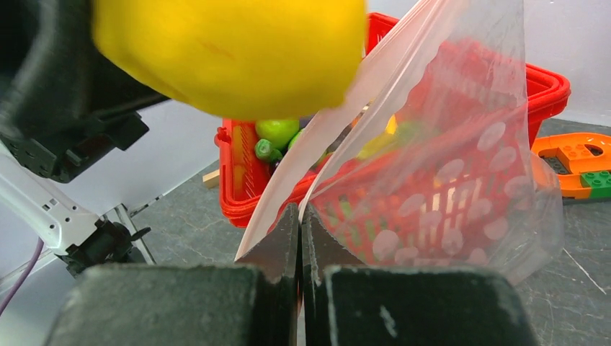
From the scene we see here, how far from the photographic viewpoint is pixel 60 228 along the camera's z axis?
422 mm

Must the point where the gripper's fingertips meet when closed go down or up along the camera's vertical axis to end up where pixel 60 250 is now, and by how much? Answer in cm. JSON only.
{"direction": "down", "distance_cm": 8.8}

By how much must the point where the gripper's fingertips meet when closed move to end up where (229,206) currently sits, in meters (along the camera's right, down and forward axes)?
(-0.060, 0.010, 0.106)

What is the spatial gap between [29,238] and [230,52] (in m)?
0.880

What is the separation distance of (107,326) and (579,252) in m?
0.516

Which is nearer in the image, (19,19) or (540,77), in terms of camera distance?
(19,19)

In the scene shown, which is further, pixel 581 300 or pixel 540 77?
pixel 581 300

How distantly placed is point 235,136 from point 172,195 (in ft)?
1.452

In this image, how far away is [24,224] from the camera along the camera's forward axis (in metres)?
0.672

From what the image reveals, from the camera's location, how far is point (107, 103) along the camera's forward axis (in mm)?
115

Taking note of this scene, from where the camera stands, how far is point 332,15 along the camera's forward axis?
65 millimetres

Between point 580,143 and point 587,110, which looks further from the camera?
point 587,110

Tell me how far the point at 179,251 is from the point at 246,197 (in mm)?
359

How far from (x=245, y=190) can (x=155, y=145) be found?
0.583 meters

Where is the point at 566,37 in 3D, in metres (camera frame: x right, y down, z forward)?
(0.450, -0.233, 0.529)

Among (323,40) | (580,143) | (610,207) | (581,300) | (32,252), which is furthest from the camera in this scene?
(32,252)

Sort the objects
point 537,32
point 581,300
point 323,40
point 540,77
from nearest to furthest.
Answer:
point 323,40 → point 540,77 → point 581,300 → point 537,32

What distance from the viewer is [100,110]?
0.373 ft

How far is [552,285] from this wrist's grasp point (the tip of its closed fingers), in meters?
0.385

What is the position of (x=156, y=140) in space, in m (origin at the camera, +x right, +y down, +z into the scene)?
(-0.375, -0.085, 0.791)

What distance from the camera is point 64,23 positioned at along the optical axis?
0.063m

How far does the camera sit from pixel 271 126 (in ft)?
1.731

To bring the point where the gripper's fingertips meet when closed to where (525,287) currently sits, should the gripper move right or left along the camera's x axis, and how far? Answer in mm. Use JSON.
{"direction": "right", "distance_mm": 268}

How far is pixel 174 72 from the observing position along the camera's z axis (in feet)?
0.212

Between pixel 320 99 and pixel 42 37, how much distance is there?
64 mm

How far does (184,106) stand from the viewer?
804 mm

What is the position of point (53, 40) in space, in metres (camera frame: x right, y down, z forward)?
(-0.054, -0.029, 0.067)
